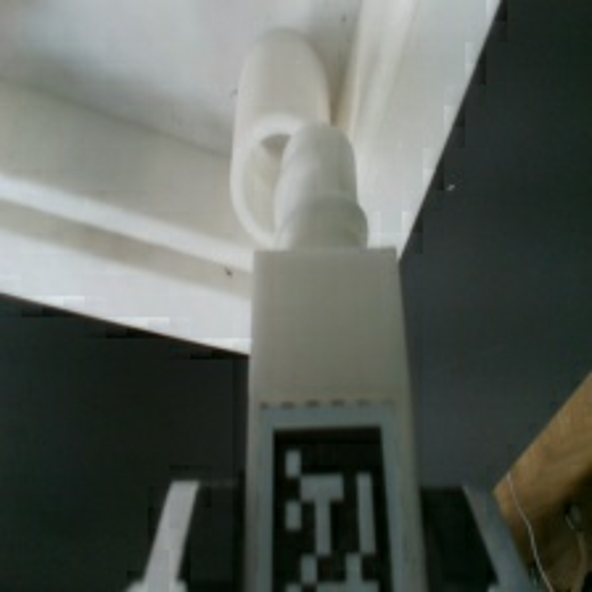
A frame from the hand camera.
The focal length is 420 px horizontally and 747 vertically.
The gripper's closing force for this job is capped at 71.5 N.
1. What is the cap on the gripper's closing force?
The closing force is capped at 71.5 N.
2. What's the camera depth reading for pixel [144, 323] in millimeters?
147mm
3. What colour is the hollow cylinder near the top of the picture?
The hollow cylinder is white.
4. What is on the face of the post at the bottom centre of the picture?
a square-patterned marker tag
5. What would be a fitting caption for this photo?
A robot's gripper brings the rounded end of a post up to a hollow cylinder in the corner of a panel.
